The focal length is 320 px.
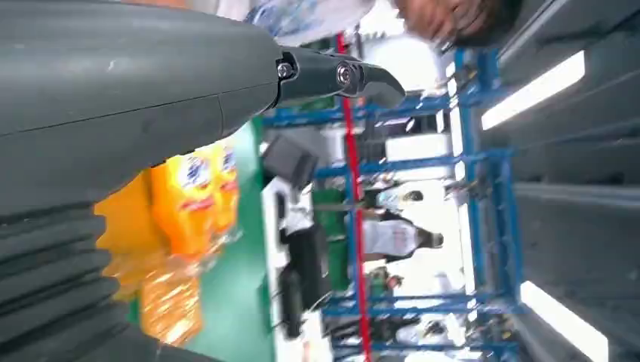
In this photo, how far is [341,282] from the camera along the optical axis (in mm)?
2332

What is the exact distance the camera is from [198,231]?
0.400 m

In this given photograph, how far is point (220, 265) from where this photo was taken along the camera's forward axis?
1.888ft

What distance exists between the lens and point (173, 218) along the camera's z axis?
37.2 cm

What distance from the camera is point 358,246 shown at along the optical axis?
216.1cm

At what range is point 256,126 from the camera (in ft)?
2.576

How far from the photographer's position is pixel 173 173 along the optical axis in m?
0.367

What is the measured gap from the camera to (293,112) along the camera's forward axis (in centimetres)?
250.0
